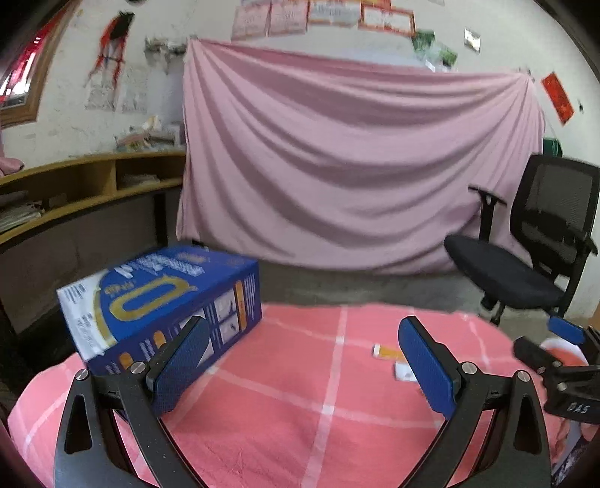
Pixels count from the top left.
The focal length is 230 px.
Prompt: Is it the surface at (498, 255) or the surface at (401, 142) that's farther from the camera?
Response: The surface at (401, 142)

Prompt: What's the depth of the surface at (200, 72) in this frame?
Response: Approximately 76.5 centimeters

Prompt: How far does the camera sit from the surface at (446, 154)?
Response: Approximately 78.1 centimeters

